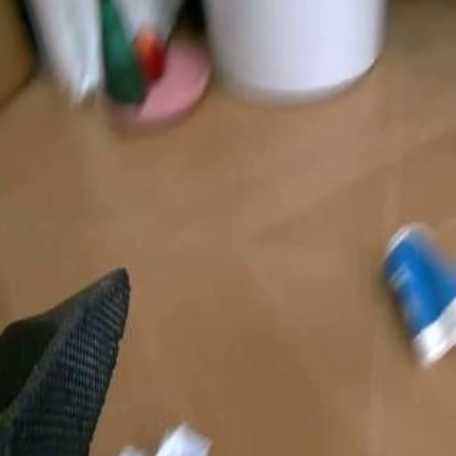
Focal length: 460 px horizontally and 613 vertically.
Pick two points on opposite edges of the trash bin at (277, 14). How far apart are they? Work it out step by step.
Real size ≈ 33.1 cm
Edge pixels: (207, 14), (385, 14)
Size in the image = 385 − 207 = 178 px
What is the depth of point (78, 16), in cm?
84.5
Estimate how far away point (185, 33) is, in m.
1.06
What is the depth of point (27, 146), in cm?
82.2
